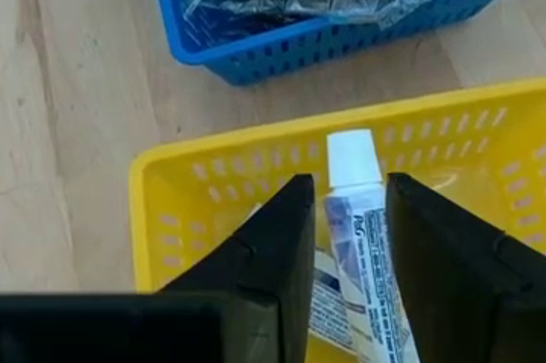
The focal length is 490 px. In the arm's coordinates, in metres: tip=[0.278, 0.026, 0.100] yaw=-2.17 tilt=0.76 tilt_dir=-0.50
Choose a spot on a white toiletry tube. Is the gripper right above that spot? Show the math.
White toiletry tube: pixel (356, 198)
Where the gripper would land: (347, 224)
Gap right in the image ~ 0.004 m
Gap up in the image ~ 0.007 m
Image right, in the arm's axes = (cos(yaw), sin(yaw)) = (cos(-2.17), sin(-2.17)) = (-0.564, -0.826)
Image up, in the arm's axes = (-sin(yaw), cos(yaw)) = (0.826, -0.564)
Move = gap right * image right + gap up * image up = 0.004 * (-0.564, -0.826) + 0.007 * (0.826, -0.564) = (0.004, -0.007) m
New position = tip + move = (0.278, 0.026) + (0.004, -0.007) = (0.282, 0.019) m
Length of the move = sqrt(0.004**2 + (-0.007)**2) = 0.008 m
Lined up (within 0.02 m)? 0.008 < 0.02, so yes
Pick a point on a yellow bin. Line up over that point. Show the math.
Yellow bin: pixel (492, 143)
Where the gripper would land: (347, 224)
Gap right in the image ~ 0.059 m
Gap up in the image ~ 0.038 m
Image right, in the arm's axes = (cos(yaw), sin(yaw)) = (cos(-2.17), sin(-2.17)) = (-0.564, -0.826)
Image up, in the arm's axes = (-sin(yaw), cos(yaw)) = (0.826, -0.564)
Move = gap right * image right + gap up * image up = 0.059 * (-0.564, -0.826) + 0.038 * (0.826, -0.564) = (-0.002, -0.070) m
New position = tip + move = (0.278, 0.026) + (-0.002, -0.070) = (0.276, -0.044) m
Length of the move = sqrt((-0.002)**2 + (-0.070)**2) = 0.070 m
Lined up to begin with (within 0.02 m)? 0.070 >= 0.02, so no
